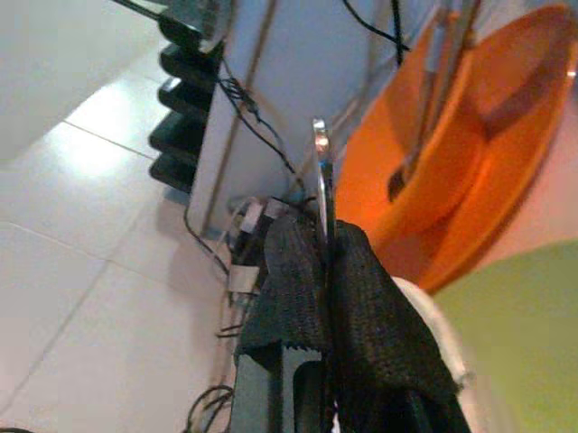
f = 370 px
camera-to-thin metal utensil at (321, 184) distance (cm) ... 8.0
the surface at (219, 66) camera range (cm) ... 44.9
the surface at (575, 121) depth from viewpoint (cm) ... 18.0
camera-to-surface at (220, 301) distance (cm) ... 69.9
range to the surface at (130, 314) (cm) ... 64.1
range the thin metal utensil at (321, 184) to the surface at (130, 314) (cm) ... 65.5
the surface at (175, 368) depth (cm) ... 61.6
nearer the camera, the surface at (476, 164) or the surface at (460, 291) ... surface at (460, 291)
